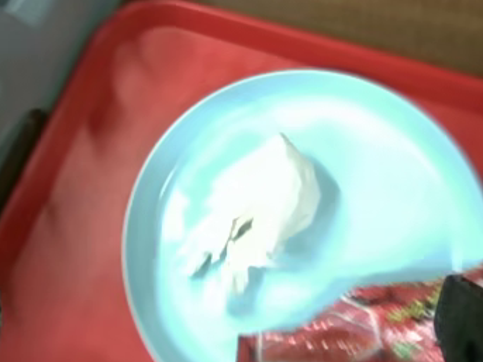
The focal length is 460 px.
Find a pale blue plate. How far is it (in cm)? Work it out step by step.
Position in the image: (404, 227)
Edge pixels: (125, 283), (443, 132)
Apparent size = √((443 - 125)² + (283 - 132)²) = 352 px
Real size ≈ 18.1 cm
Depth = focal length × real size / apparent size = 460 × 18.1 / 352 = 23.7 cm
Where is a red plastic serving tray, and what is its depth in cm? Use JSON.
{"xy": [175, 47], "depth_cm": 29.9}
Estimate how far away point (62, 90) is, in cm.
29.8
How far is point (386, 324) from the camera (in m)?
0.208
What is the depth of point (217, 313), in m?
0.242
